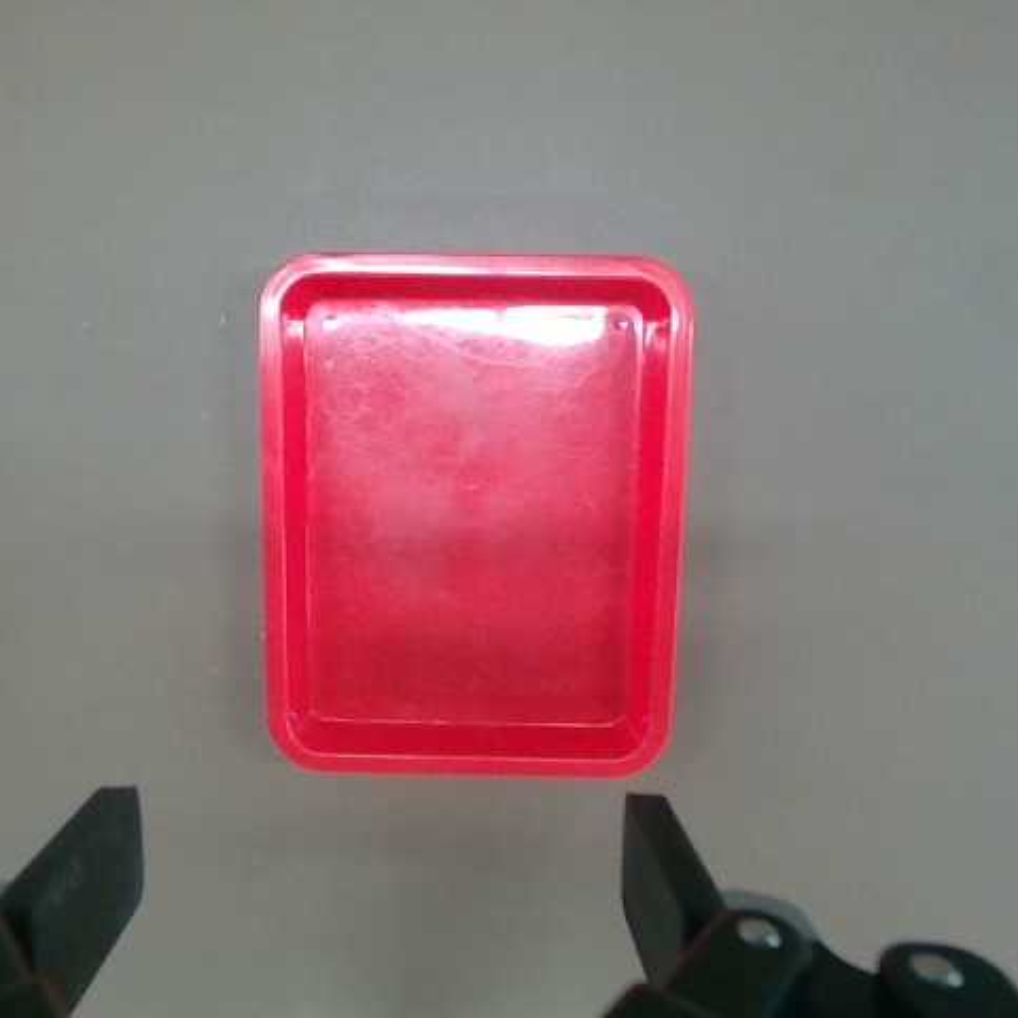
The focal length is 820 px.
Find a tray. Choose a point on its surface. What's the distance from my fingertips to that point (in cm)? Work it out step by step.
Where the fingertips would meet: pixel (390, 811), depth ≈ 16.4 cm
Tray: pixel (474, 414), depth ≈ 53.5 cm
Ahead = object depth - fingertip depth = 53.5 - 16.4 = 37.1 cm
Right of the fingertips ≈ 3.0 cm
Down from the fingertips ≈ -12.3 cm
Distance = √(ahead² + right² + down²) = √(37.1² + 3.0² + (-12.3)²) = 39.2 cm
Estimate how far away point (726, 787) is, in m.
0.571
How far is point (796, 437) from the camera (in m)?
0.534
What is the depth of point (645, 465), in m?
0.530
